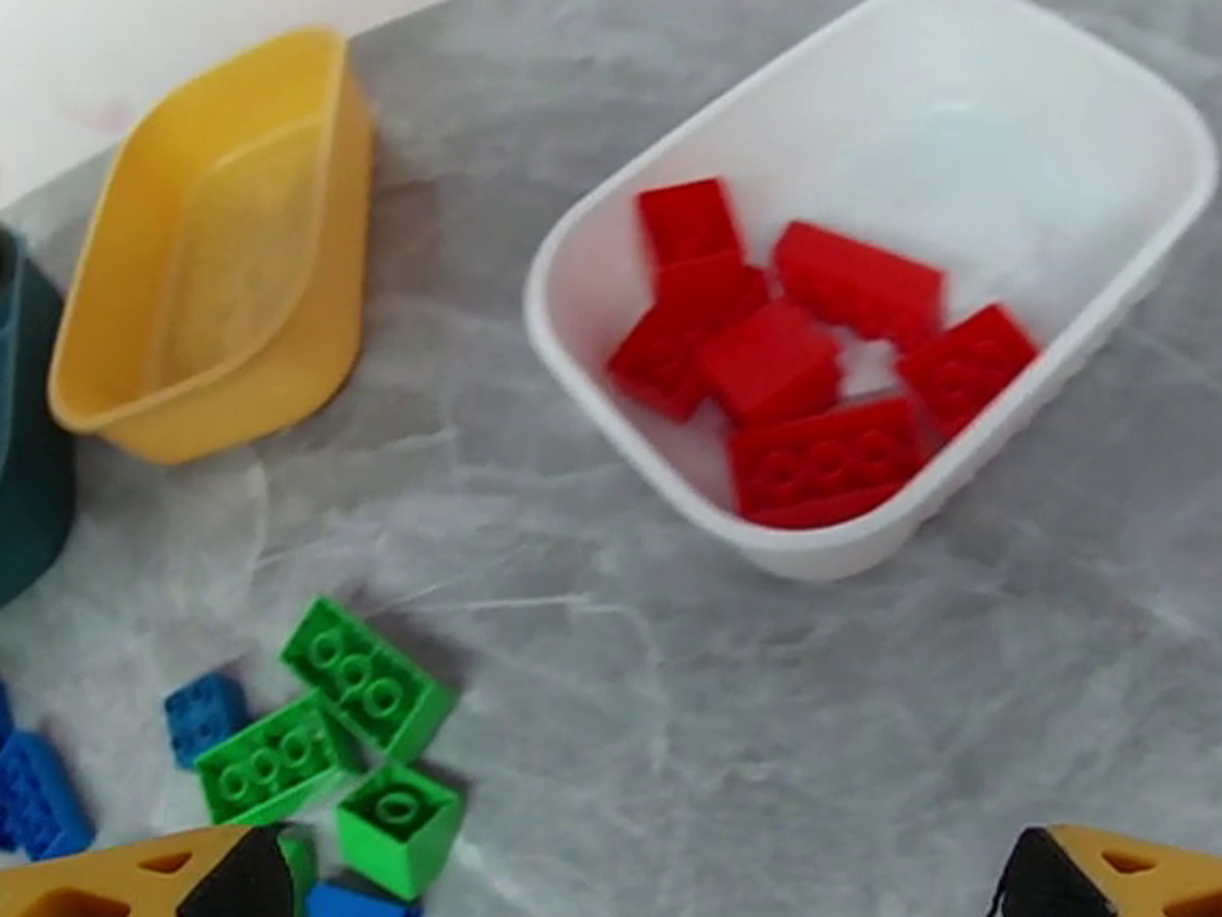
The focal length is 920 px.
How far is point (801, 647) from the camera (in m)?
0.29
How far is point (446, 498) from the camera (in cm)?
35.7
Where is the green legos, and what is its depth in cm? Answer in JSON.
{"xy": [364, 680], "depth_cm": 30.5}
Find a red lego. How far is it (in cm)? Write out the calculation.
Pixel: (786, 355)
Edges: (714, 397), (834, 337)
Size in pixels = √((834 - 714)² + (397 - 337)²) = 134 px
Actual size ≈ 4.6 cm
Depth = focal length × actual size / size in pixels = 920 × 4.6 / 134 = 31.6 cm
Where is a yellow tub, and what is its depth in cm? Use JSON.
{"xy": [217, 262], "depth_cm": 46.6}
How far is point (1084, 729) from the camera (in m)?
0.25
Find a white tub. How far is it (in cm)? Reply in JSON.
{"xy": [1132, 143], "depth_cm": 30.9}
